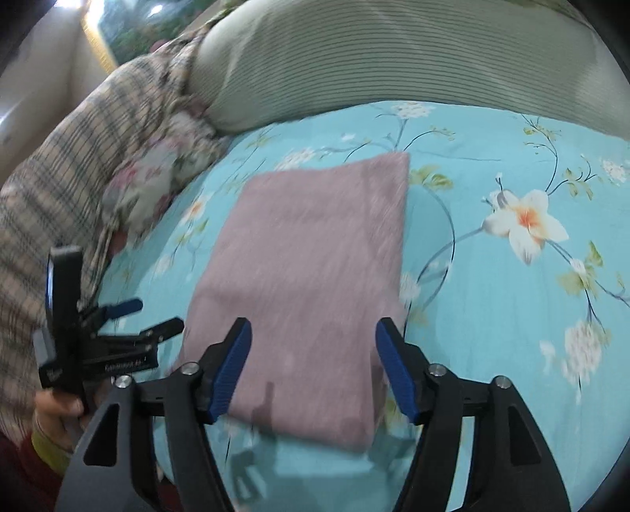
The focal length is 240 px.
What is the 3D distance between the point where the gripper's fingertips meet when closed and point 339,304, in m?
0.053

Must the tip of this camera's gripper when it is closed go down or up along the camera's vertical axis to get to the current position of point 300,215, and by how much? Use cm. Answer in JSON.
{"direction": "up", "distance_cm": 8.3}

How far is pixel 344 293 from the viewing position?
0.180 m

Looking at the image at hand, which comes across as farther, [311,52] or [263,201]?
[311,52]

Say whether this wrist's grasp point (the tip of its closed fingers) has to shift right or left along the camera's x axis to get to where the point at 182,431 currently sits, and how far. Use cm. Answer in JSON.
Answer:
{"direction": "left", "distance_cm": 3.6}

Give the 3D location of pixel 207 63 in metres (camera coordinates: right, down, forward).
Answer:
(-0.272, -0.510, 0.429)

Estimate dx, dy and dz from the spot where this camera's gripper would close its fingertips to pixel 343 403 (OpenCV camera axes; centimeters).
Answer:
(1.9, 5.8, 0.9)

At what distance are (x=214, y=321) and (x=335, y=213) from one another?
0.158 metres

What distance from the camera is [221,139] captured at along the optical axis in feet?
2.017

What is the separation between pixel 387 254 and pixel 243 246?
148mm

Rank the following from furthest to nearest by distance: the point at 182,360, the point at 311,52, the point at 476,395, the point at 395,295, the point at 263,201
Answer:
the point at 311,52 > the point at 263,201 > the point at 182,360 > the point at 395,295 > the point at 476,395

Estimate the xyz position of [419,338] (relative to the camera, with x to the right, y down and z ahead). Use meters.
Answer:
(0.086, 0.063, 0.173)

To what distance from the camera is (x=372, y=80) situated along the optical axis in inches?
14.48

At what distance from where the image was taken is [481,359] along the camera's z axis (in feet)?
0.450

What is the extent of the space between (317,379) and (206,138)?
2.265 ft

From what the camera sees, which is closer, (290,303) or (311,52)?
(290,303)

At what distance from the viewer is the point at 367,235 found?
0.664 ft

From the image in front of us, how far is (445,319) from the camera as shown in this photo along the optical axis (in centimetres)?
17.3

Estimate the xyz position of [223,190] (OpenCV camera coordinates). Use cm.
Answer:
(-18.4, -14.4, 46.4)

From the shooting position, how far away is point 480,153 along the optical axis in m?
0.257

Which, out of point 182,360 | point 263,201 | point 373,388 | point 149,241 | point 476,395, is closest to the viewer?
point 476,395

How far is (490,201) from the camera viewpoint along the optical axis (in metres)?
0.223

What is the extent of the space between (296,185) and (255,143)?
30.9 cm

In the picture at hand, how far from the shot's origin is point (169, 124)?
51.2 cm

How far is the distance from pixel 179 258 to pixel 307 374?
326 mm

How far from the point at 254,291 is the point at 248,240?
0.218 ft

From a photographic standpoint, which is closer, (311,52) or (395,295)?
(395,295)
